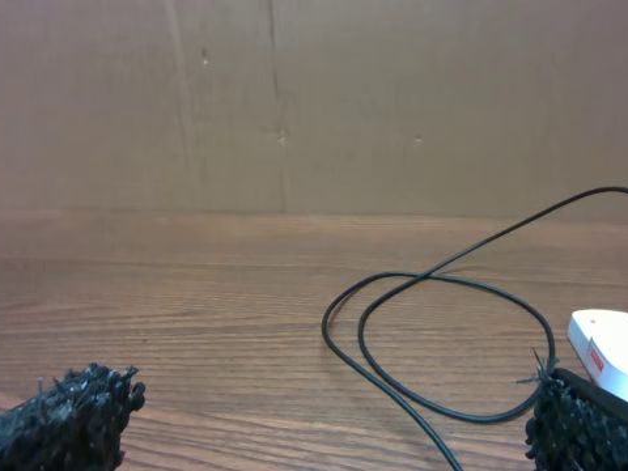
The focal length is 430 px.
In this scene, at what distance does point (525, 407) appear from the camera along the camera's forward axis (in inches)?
11.93

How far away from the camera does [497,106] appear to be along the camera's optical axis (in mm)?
543

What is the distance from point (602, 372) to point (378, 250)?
0.942 ft

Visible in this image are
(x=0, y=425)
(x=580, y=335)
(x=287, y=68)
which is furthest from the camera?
(x=287, y=68)

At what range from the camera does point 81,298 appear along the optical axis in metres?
0.475

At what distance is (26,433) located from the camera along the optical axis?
67mm

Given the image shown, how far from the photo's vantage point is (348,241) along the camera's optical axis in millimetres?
559

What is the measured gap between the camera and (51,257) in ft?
1.875

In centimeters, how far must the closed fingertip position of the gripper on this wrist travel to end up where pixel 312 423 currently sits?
23.5

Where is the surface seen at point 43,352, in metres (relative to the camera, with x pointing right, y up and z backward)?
(-0.245, -0.106, -0.397)

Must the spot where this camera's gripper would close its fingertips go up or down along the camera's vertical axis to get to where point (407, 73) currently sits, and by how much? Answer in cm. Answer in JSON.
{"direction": "up", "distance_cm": 24.6}

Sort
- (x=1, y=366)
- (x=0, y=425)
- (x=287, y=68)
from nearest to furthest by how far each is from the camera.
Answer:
(x=0, y=425) → (x=1, y=366) → (x=287, y=68)

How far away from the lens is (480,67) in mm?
528

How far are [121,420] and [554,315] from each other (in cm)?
40.8

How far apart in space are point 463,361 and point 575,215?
35.9cm

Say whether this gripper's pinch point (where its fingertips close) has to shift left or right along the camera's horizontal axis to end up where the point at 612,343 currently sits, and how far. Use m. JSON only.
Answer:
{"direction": "right", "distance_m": 0.205}

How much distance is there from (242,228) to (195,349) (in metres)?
0.256

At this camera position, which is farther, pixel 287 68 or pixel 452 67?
pixel 287 68

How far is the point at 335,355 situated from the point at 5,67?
0.652 meters

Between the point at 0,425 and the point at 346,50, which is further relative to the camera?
the point at 346,50

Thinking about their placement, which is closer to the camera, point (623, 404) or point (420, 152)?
point (623, 404)

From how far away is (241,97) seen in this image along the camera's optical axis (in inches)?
23.67

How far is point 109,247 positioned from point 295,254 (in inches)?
10.10

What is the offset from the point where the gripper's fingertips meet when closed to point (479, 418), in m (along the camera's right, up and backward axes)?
(0.114, -0.097, -0.203)

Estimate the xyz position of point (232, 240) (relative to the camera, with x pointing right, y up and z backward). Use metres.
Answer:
(-0.110, -0.006, -0.584)

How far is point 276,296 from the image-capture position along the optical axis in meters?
0.456

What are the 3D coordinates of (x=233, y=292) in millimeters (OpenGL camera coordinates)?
(-87, -62, -469)
